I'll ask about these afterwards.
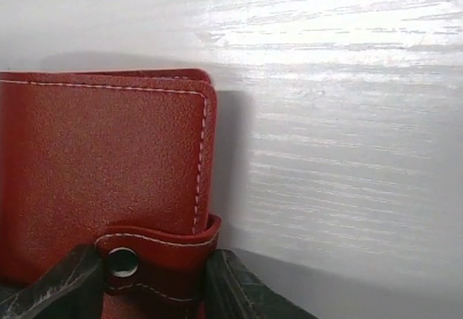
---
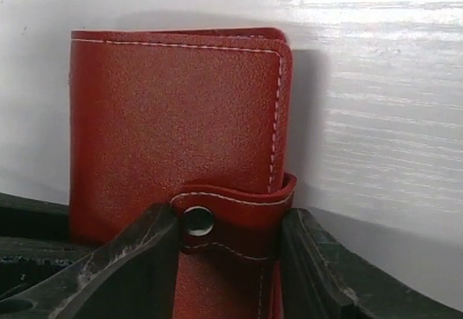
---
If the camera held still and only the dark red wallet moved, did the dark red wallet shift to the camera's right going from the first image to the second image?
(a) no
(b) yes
b
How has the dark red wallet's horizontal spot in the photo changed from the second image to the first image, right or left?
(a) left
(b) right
a
